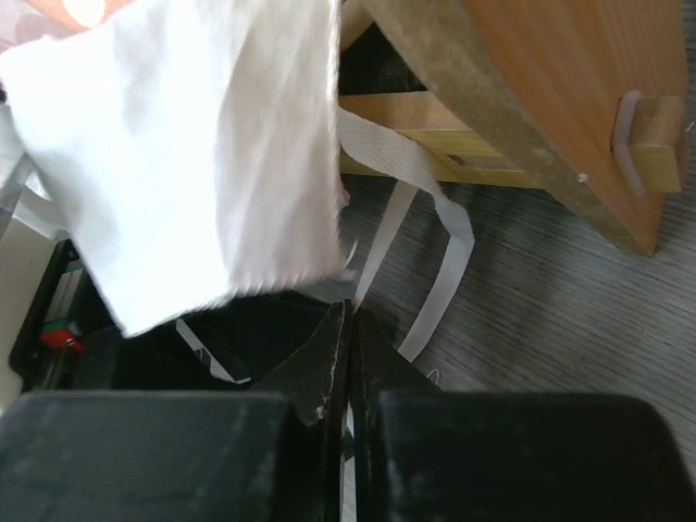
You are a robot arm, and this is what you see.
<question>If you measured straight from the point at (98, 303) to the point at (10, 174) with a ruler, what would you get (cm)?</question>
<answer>4.7 cm.</answer>
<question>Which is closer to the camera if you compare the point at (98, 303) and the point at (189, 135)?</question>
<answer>The point at (189, 135).</answer>
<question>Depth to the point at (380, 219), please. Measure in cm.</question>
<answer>23.4 cm.</answer>
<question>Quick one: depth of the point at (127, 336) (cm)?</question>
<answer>11.9 cm.</answer>
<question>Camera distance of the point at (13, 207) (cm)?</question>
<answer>10.3 cm.</answer>
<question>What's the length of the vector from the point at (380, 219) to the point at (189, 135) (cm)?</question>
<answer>15.2 cm.</answer>
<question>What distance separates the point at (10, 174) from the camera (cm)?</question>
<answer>9.5 cm.</answer>
